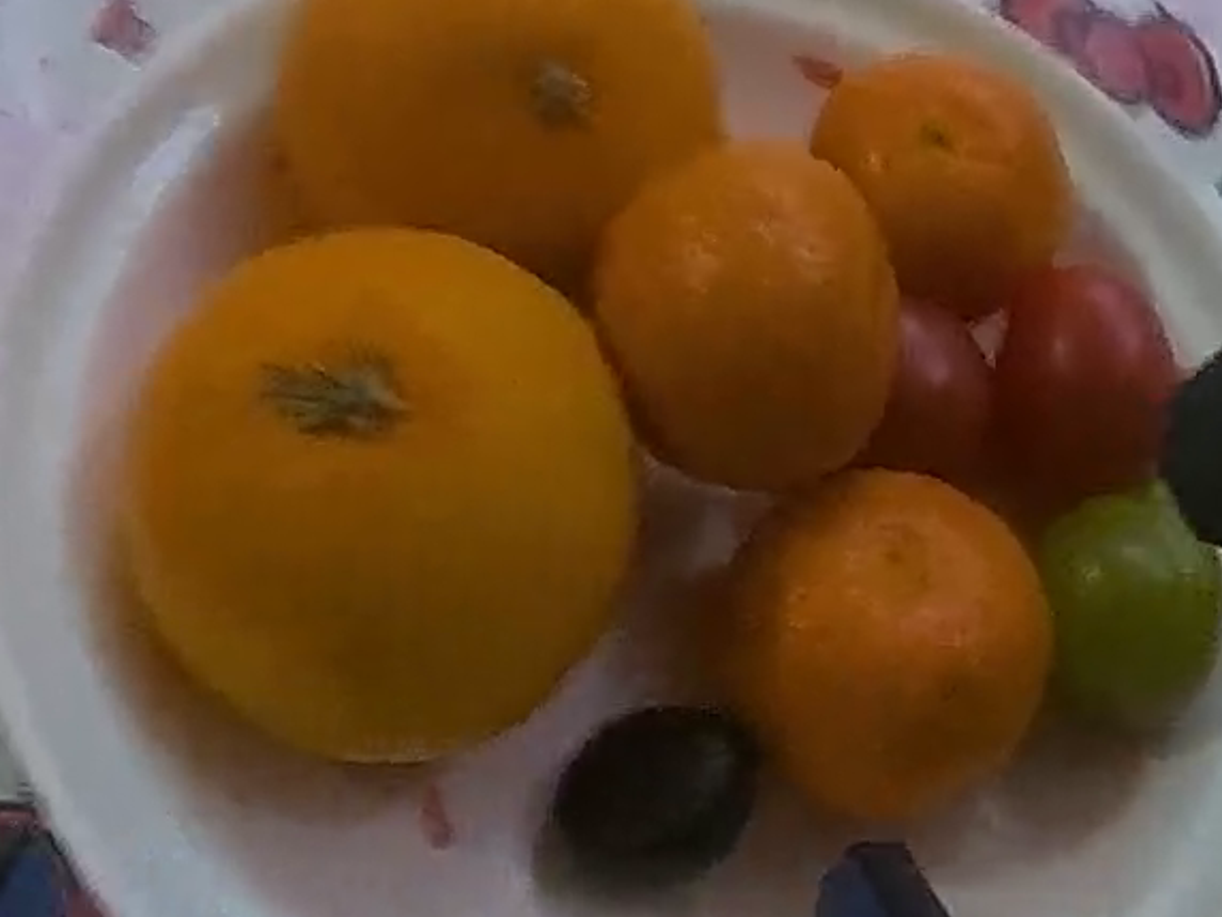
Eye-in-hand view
Suppose a light puff of air blows the green fruit @ [1133, 601] slightly toward the camera's left. Do the green fruit @ [1133, 601] and the dark grape @ [652, 785] end up closer together or further apart?
a: closer together
b: further apart

a

Reading the scene right to left like a line of text, which comes first, the dark grape @ [652, 785] or the green fruit @ [1133, 601]?
a: the green fruit
b: the dark grape

a

